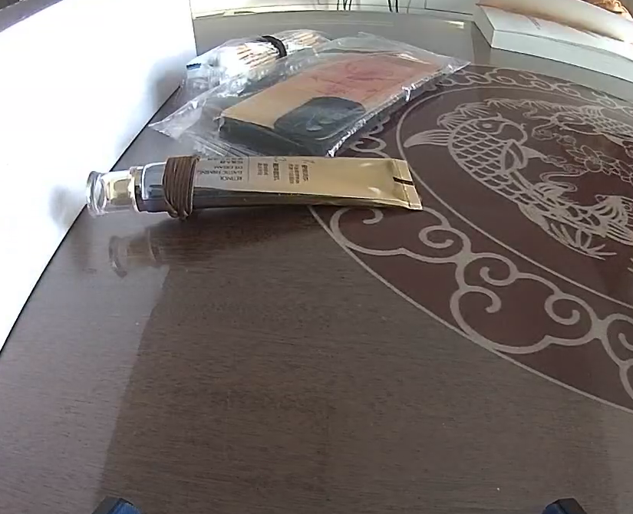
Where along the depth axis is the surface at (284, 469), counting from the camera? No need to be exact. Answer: about 0.12 meters
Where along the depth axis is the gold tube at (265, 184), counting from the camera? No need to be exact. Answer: about 0.19 meters
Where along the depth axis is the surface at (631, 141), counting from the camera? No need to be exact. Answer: about 0.27 meters
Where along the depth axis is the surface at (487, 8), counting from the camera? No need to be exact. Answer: about 0.46 meters
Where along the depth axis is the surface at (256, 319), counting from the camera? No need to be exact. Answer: about 0.16 meters
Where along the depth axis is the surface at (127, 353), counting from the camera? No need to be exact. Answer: about 0.15 meters
